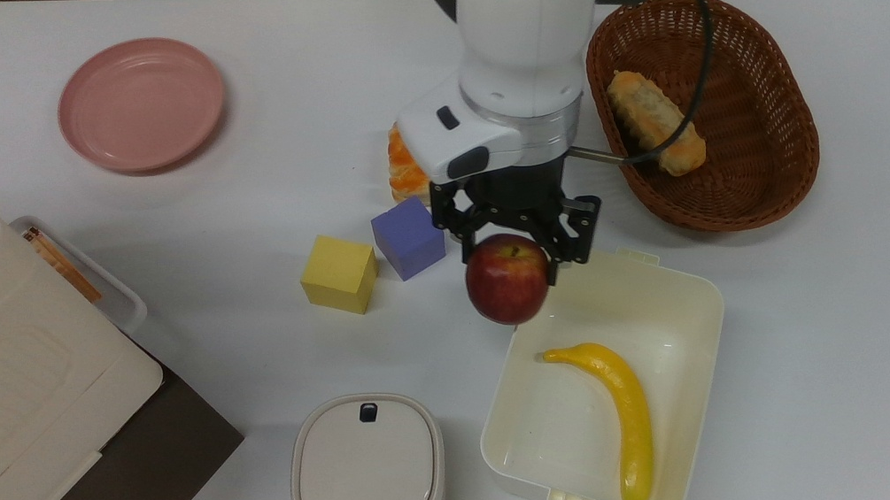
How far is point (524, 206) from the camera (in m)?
0.60
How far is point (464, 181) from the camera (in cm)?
65.0
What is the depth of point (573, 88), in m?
0.53
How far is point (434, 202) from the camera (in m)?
0.67
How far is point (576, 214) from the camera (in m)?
0.64
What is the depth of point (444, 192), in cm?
65.2
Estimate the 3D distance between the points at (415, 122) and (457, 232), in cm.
15.9
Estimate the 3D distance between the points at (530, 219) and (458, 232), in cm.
8.0
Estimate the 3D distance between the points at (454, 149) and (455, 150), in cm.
0.1
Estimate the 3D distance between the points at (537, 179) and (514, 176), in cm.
1.8
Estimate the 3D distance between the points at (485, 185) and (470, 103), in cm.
7.9
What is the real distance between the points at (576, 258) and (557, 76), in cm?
20.2
